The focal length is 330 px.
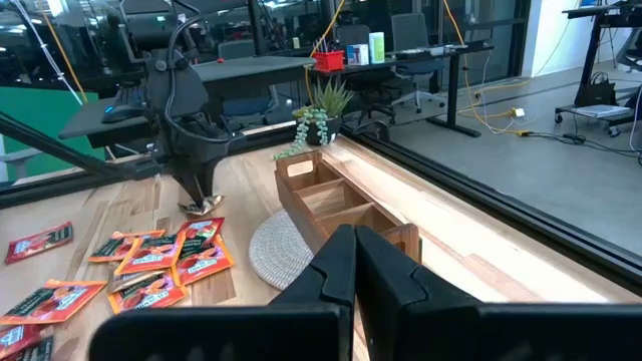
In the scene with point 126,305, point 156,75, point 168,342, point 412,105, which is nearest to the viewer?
point 168,342

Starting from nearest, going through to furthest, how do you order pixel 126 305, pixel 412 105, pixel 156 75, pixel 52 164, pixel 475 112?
pixel 126 305
pixel 156 75
pixel 52 164
pixel 475 112
pixel 412 105

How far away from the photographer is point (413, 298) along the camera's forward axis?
59mm

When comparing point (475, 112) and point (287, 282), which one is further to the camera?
point (475, 112)

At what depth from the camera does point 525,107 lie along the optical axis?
3.65 meters

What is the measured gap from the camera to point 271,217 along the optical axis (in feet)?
1.50

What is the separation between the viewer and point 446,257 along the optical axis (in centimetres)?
35.0

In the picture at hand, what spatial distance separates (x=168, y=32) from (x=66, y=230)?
0.34 m

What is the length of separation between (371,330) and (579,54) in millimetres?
6393

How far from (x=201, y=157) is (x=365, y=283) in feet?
1.29

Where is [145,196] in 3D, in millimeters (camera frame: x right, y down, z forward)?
(-330, 26, 583)

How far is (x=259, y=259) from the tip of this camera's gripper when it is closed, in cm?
28.9

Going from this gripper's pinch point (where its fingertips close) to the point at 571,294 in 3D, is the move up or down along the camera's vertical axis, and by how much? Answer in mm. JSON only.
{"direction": "down", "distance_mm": 82}

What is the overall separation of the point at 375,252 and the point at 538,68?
6.05 meters

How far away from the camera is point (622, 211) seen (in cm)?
180.0

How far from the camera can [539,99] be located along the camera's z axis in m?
3.88

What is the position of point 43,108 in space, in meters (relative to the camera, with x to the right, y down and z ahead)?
(-1.464, -0.375, 1.646)

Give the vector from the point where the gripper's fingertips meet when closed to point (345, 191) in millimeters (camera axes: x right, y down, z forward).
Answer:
(12, -7, 310)

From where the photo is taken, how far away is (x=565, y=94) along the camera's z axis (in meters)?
3.97

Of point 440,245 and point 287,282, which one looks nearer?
point 287,282

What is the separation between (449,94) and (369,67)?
1.20 m

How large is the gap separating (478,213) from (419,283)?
1.297 feet

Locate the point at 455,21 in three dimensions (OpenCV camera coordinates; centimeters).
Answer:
(180.3, -226.1, 453.6)

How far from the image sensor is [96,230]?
488 mm

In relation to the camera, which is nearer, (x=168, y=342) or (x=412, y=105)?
(x=168, y=342)

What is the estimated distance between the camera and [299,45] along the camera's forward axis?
3437 millimetres

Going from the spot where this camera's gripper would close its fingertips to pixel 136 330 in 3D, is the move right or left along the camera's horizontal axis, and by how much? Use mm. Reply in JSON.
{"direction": "left", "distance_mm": 31}
